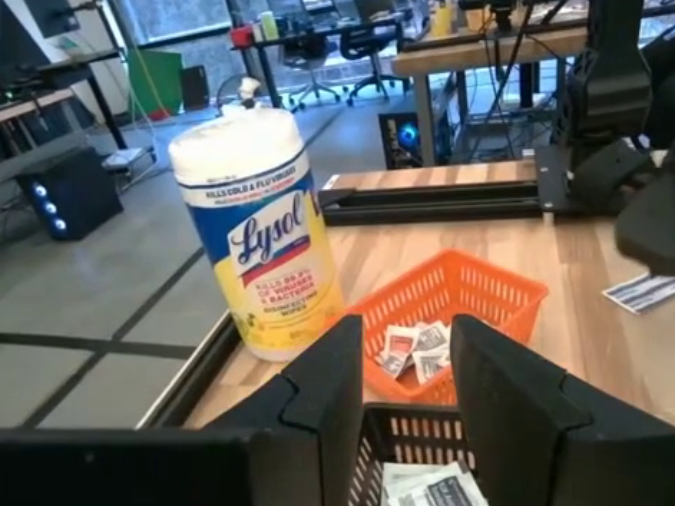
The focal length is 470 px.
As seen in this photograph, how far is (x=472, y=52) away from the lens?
1578 mm

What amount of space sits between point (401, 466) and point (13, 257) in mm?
3846

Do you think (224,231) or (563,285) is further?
(563,285)

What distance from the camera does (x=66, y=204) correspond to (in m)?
3.324

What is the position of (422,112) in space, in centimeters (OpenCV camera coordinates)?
(33.1, -54.7, 179.3)

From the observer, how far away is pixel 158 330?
2.160 metres

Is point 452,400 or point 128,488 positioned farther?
point 452,400

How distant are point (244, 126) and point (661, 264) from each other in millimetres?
318

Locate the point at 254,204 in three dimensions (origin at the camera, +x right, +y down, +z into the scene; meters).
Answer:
(-0.064, -0.038, 0.365)

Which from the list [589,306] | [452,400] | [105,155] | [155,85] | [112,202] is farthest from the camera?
[155,85]

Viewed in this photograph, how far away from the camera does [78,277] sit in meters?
2.866

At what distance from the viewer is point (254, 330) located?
433 mm

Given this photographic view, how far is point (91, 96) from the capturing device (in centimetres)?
476.5

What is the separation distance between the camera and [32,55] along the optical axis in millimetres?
3593

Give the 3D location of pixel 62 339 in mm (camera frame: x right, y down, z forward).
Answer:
(-1314, 412, 2289)

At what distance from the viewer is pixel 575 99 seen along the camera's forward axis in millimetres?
471

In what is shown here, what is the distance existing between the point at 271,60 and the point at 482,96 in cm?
236.9

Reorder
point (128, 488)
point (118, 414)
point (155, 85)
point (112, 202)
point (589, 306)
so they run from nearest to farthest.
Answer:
1. point (128, 488)
2. point (589, 306)
3. point (118, 414)
4. point (112, 202)
5. point (155, 85)

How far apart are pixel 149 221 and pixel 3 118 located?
1.100 metres

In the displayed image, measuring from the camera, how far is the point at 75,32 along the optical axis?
416.0 cm

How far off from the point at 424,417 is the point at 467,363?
0.227m

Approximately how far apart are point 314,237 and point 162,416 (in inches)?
7.92

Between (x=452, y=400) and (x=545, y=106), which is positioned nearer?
(x=452, y=400)
